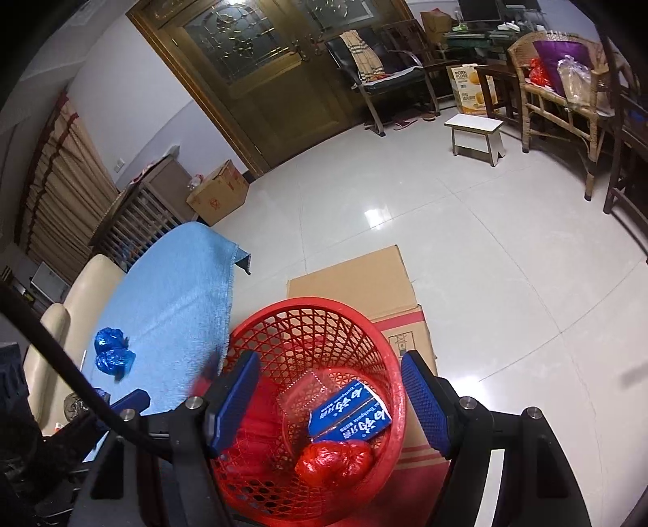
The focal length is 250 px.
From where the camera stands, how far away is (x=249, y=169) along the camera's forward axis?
7.442 ft

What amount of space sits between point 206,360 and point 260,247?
1332mm

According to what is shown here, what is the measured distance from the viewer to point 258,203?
1959 millimetres

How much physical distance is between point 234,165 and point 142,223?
42.55 inches

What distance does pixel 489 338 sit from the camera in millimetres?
633

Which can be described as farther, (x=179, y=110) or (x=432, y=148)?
(x=179, y=110)

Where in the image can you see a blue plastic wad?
(113, 354)

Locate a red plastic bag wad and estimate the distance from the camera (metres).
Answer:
(334, 458), 0.195 metres

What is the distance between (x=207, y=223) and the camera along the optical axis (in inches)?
84.33

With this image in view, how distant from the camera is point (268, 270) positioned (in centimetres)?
133.0

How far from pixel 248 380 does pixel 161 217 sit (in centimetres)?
228.8

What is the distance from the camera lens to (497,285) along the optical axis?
70.5 centimetres

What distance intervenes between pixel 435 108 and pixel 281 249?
5.620 feet

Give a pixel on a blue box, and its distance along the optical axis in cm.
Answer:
(348,411), 25.4 cm

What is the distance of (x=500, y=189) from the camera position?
0.904 m

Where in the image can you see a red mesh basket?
[311, 311]

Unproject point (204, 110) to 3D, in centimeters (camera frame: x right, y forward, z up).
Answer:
(-115.6, 169.7, 164.5)

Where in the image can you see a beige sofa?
(68,307)

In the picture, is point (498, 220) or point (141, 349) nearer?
point (141, 349)

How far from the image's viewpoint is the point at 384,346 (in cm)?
20.1

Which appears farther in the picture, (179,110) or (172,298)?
(179,110)

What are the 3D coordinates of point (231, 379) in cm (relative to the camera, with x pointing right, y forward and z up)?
(-3.8, 8.8, -3.7)
